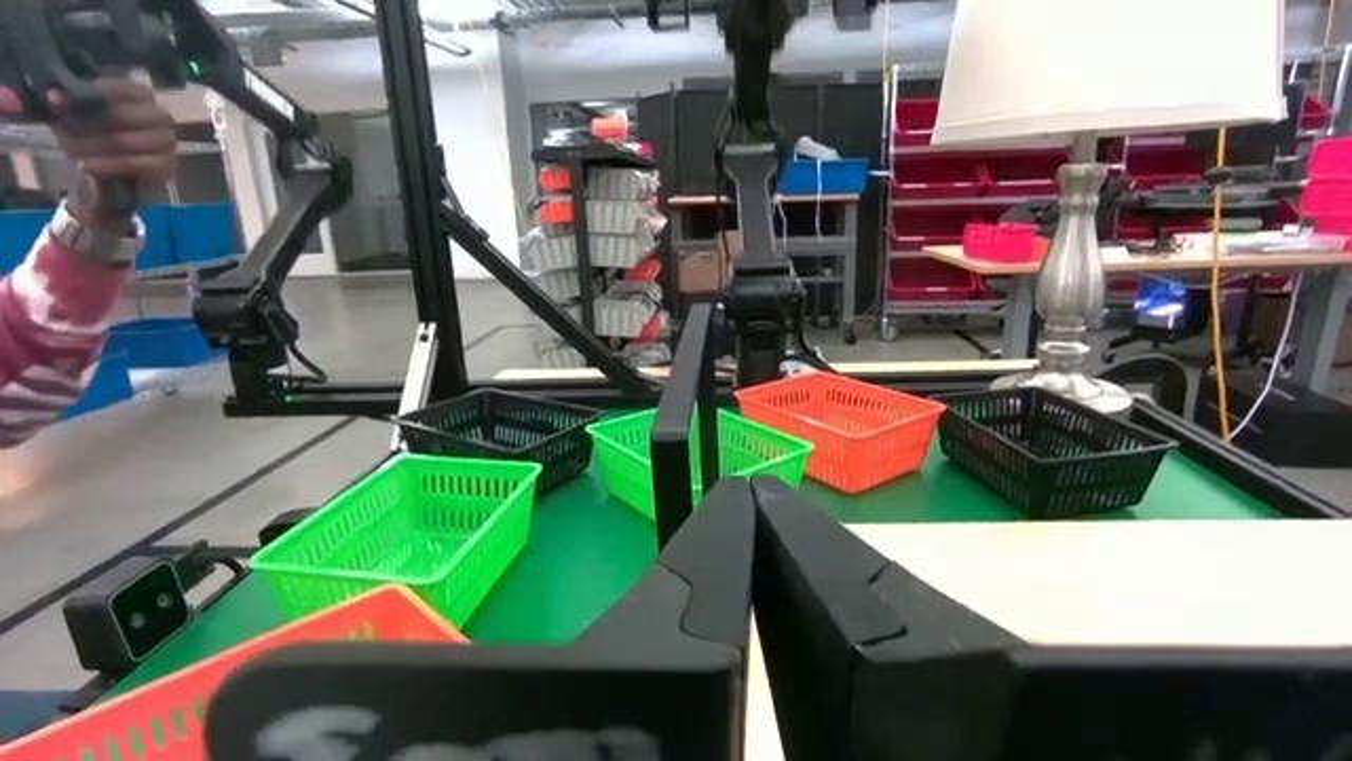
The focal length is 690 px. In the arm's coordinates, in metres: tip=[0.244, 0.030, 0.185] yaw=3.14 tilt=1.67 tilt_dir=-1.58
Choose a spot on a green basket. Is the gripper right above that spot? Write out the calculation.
Green basket: at (425, 529)
Going straight down, the gripper lands: below the image
Gap right in the image: about -0.207 m
Gap up in the image: about 0.354 m
Image right, in the arm's axes = (cos(yaw), sin(yaw)) = (cos(3.14), sin(3.14)) = (-1.000, 0.002)
Image up, in the arm's axes = (-sin(yaw), cos(yaw)) = (-0.002, -1.000)
Move = gap right * image right + gap up * image up = -0.207 * (-1.000, 0.002) + 0.354 * (-0.002, -1.000) = (0.206, -0.354) m
Goal = tip + move = (0.244, 0.030) + (0.206, -0.354) = (0.450, -0.324) m
Distance to move = sqrt(0.206^2 + (-0.354)^2) = 0.410 m
Lined up (within 0.02 m)? 0.410 >= 0.02, so no
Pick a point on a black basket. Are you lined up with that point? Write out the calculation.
Black basket: at (1067, 461)
Going straight down, the gripper lands: below the image
Gap right in the image: about 0.243 m
Gap up in the image: about 0.330 m
Image right, in the arm's axes = (cos(yaw), sin(yaw)) = (cos(3.14), sin(3.14)) = (-1.000, 0.002)
Image up, in the arm's axes = (-sin(yaw), cos(yaw)) = (-0.002, -1.000)
Move = gap right * image right + gap up * image up = 0.243 * (-1.000, 0.002) + 0.330 * (-0.002, -1.000) = (-0.244, -0.330) m
Goal = tip + move = (0.244, 0.030) + (-0.244, -0.330) = (0.000, -0.300) m
Distance to move = sqrt((-0.244)^2 + (-0.330)^2) = 0.410 m
Lined up (within 0.02 m)? 0.410 >= 0.02, so no
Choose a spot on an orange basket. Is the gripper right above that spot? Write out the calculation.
Orange basket: at (867, 442)
Going straight down, the gripper lands: below the image
Gap right in the image: about 0.122 m
Gap up in the image: about 0.388 m
Image right, in the arm's axes = (cos(yaw), sin(yaw)) = (cos(3.14), sin(3.14)) = (-1.000, 0.002)
Image up, in the arm's axes = (-sin(yaw), cos(yaw)) = (-0.002, -1.000)
Move = gap right * image right + gap up * image up = 0.122 * (-1.000, 0.002) + 0.388 * (-0.002, -1.000) = (-0.123, -0.388) m
Goal = tip + move = (0.244, 0.030) + (-0.123, -0.388) = (0.121, -0.358) m
Distance to move = sqrt((-0.123)^2 + (-0.388)^2) = 0.407 m
Lined up (within 0.02 m)? 0.407 >= 0.02, so no
